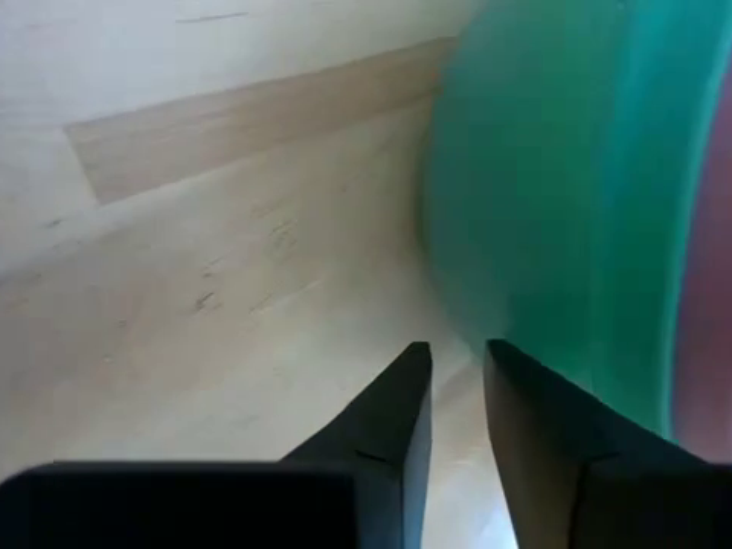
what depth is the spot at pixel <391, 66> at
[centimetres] Estimated at 13.2 cm.
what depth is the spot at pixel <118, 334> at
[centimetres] Estimated at 10.3 cm.
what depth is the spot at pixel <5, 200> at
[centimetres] Estimated at 8.7 cm.
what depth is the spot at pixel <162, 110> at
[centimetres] Estimated at 10.0 cm.
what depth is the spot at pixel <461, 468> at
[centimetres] Estimated at 19.4 cm.
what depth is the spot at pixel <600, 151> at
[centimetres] Estimated at 7.8 cm.
